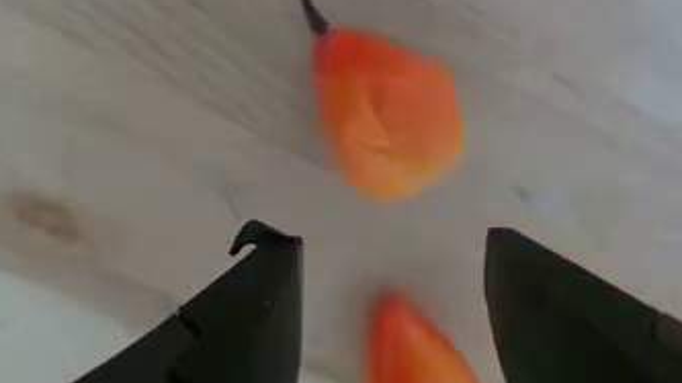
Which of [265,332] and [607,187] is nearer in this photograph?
[265,332]

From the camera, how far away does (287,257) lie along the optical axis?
95 mm

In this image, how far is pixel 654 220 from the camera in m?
0.170

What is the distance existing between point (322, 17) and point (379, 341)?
7.9 centimetres

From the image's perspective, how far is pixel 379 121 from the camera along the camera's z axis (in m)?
0.130

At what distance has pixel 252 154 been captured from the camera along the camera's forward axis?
150mm

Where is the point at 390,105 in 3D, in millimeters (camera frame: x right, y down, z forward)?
(10, -17, 130)

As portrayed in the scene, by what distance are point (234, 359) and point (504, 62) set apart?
105mm

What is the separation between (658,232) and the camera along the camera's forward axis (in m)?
0.172

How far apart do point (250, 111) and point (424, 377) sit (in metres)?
0.074

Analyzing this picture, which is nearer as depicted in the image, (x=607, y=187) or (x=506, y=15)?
(x=506, y=15)

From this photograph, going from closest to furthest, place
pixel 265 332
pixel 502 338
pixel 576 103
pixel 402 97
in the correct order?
pixel 265 332
pixel 502 338
pixel 402 97
pixel 576 103

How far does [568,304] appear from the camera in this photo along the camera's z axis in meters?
0.078

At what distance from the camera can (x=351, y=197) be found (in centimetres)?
15.7

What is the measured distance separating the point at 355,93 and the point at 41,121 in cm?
6.9

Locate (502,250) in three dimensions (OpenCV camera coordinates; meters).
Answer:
(0.023, 0.008, 0.098)

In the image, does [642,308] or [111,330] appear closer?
[642,308]

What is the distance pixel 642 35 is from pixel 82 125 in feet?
0.417

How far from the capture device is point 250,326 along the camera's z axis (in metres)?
0.073

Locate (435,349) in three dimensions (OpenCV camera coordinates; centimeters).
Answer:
(2.2, 3.7, 16.1)

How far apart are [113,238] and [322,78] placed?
6.2 cm

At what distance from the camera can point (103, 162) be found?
14.7 cm

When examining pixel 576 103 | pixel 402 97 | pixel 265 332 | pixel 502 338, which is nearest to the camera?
pixel 265 332
